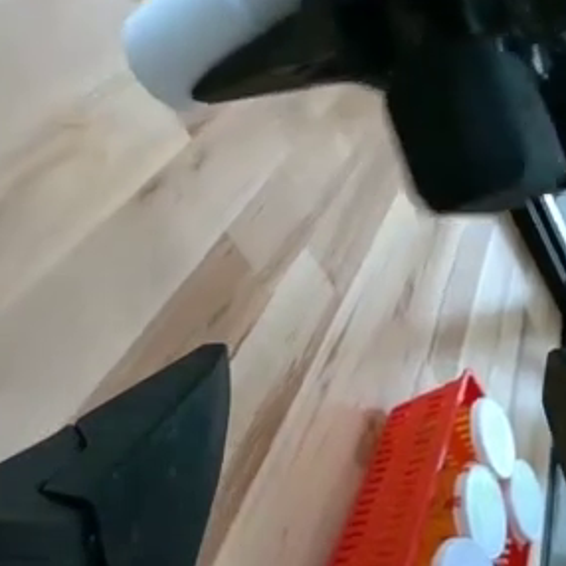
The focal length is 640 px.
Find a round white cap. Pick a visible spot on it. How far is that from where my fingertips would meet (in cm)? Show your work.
Where the fingertips would meet: at (398, 381), depth ≈ 11.0 cm
Round white cap: at (489, 422), depth ≈ 35.2 cm
Forward = object depth − fingertip depth = 35.2 − 11.0 = 24.2 cm
Right of the fingertips ≈ 7.3 cm
Down from the fingertips ≈ 6.5 cm
Total distance = √(forward² + right² + down²) = √(24.2² + 7.3² + 6.5²) = 26.1 cm
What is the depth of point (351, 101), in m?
0.471
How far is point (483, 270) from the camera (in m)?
0.600
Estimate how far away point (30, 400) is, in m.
0.219
